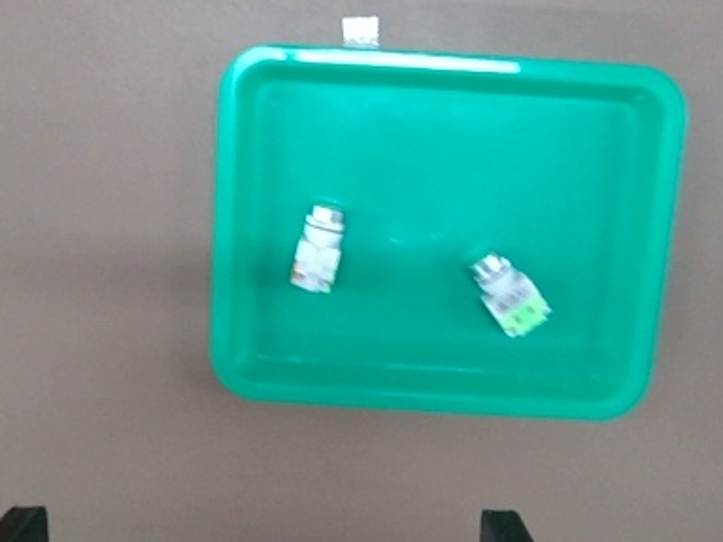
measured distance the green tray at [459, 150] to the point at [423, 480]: 26.9 centimeters
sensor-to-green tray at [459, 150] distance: 55.4 centimeters
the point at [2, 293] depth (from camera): 56.1 centimeters
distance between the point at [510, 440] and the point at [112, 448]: 32.5 centimeters
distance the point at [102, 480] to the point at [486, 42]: 46.2 centimeters
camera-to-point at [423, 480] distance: 60.8 centimeters
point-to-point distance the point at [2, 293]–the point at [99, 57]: 20.1 centimeters
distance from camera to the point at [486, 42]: 53.9 centimeters
